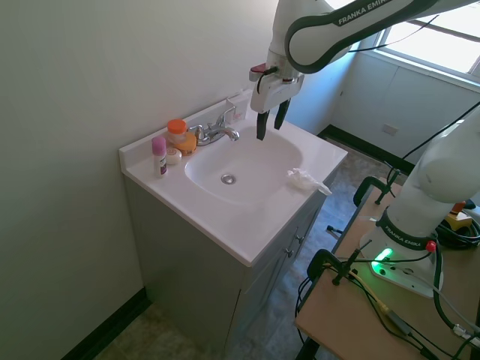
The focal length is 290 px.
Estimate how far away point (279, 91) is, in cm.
71.3
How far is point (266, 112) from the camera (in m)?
0.73
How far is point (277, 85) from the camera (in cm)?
69.2
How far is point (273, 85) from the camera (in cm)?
67.3
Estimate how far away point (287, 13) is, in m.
0.61
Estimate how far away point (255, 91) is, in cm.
67.6
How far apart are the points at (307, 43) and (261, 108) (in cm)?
18.7
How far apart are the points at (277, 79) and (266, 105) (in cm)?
6.4
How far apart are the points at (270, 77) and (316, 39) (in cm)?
16.8
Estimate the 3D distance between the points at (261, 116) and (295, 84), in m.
0.13
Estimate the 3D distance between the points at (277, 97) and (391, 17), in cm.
29.7
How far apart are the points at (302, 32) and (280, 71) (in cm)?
14.9
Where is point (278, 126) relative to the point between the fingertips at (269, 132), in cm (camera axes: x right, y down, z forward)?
2.8, -2.1, 2.2
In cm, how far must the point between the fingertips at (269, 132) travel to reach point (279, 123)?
4.4
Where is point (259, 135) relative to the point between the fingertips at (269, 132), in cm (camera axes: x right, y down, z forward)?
-3.2, 1.4, -3.4
